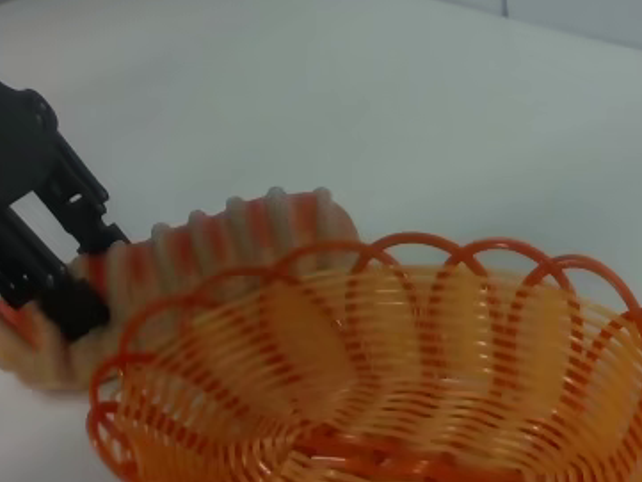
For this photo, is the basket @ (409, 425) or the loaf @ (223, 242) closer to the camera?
basket
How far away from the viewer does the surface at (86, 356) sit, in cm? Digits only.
41
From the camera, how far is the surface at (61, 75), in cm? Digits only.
74
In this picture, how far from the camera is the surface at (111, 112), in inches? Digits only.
26
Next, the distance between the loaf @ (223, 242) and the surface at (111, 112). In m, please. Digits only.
0.27
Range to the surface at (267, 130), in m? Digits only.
0.60
